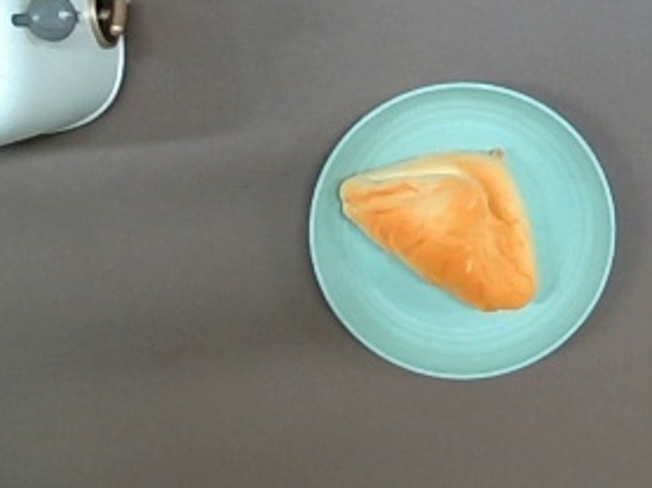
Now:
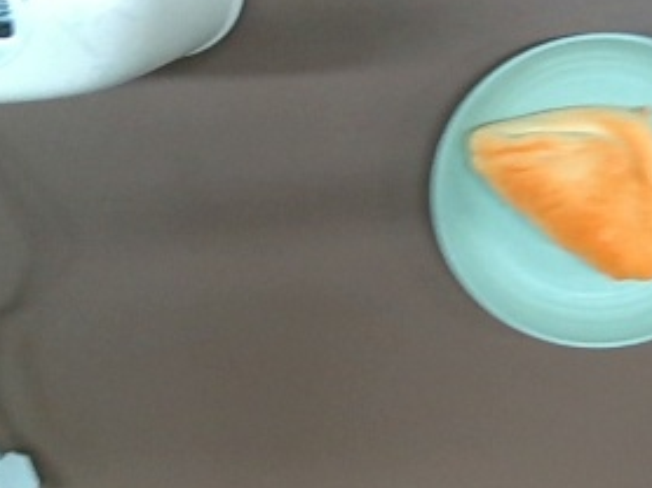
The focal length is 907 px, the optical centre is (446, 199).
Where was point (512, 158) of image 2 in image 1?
[378, 201]
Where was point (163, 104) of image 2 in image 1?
[54, 175]
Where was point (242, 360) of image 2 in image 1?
[141, 419]
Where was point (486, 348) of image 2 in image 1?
[373, 389]
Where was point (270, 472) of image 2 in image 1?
out of view
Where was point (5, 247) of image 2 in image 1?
out of view
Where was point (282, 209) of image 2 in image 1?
[171, 268]
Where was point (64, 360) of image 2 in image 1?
out of view
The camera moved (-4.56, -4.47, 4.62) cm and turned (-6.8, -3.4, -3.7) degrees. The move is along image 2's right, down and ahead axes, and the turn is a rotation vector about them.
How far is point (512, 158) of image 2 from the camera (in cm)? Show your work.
In image 1: (378, 201)
Lens distortion: small
Without the rotation = (378, 201) rotated by (6.8, 3.4, 3.7) degrees = (435, 90)
Shift in x = 435 - 512 = -77 px
Pixels from centre = 435 - 446 = -11 px
Depth = (focal length × move right - pixels from centre × move ahead) / shift = (907 × (-4.56) - (-11) × 4.62) / (-77) = (-4135.92 - (-50.82)) / (-77) = -4085.1 / (-77) = 53.1 cm
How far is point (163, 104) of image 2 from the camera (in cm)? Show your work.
In image 1: (54, 175)
Lens distortion: small
Without the rotation = (54, 175) rotated by (6.8, 3.4, 3.7) degrees = (118, 45)
Shift in y = 45 - 104 = -59 px
Pixels from centre = 45 - 199 = -154 px
Depth = (focal length × move down - pixels from centre × move ahead) / shift = (907 × (-4.47) - (-154) × 4.62) / (-59) = (-4054.29 - (-711.48)) / (-59) = -3342.81 / (-59) = 56.7 cm
